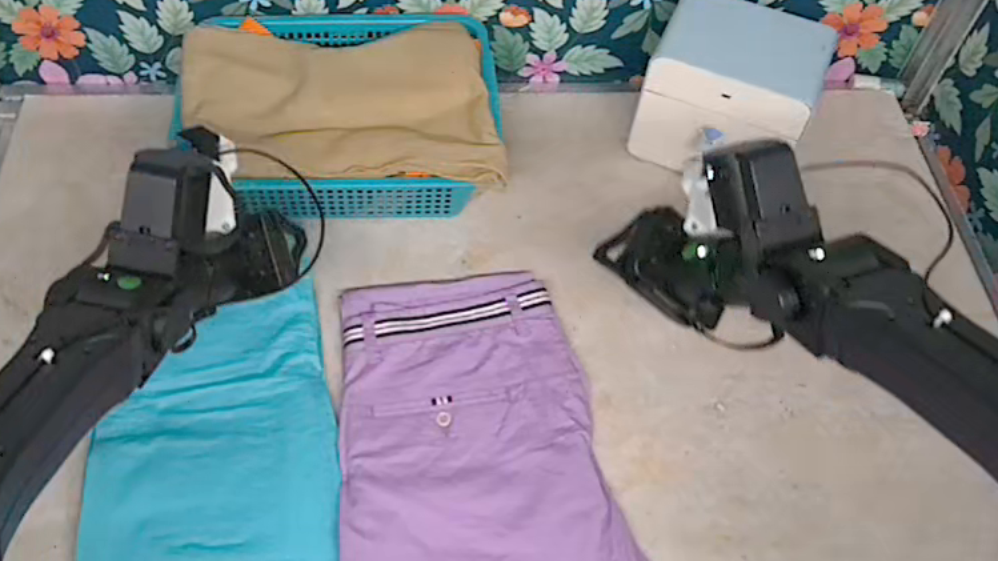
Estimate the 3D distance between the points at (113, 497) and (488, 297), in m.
0.408
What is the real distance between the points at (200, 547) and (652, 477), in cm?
41.8
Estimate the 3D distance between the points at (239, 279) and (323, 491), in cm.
24.0
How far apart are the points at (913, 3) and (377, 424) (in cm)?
81.2
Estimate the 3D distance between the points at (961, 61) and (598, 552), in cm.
76.4
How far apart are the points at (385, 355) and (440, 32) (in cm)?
39.5
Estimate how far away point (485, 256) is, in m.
1.075
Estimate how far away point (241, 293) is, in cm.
78.5
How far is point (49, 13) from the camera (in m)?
1.179
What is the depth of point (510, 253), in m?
1.075
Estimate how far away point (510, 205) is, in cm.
111.1
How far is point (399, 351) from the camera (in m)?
0.974
